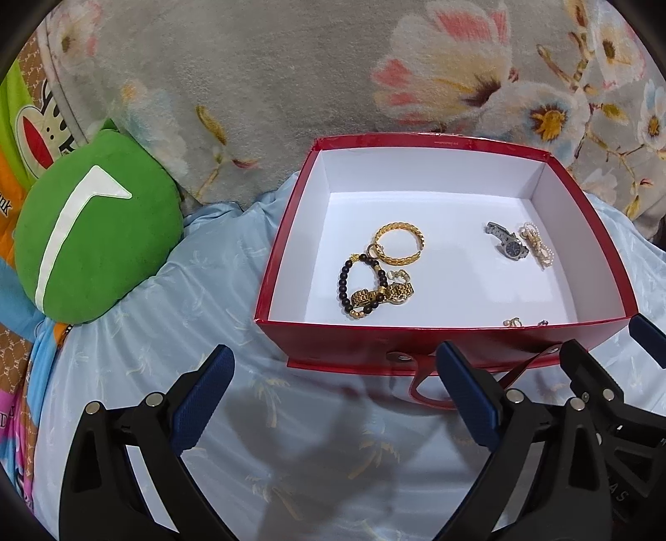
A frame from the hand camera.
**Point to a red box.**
421,144

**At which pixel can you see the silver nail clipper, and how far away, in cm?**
I can't tell, because I don't see any silver nail clipper.

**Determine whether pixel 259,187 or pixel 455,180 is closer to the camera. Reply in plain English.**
Should be pixel 455,180.

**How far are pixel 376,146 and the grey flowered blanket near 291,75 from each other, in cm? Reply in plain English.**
Roughly 14 cm.

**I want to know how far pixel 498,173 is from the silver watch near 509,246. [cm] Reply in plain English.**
About 11 cm, straight-line.

